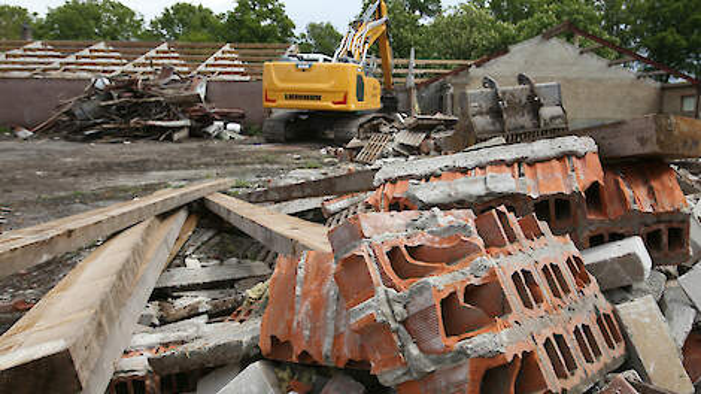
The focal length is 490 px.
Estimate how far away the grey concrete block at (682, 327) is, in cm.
222.7
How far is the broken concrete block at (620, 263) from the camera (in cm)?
222.1
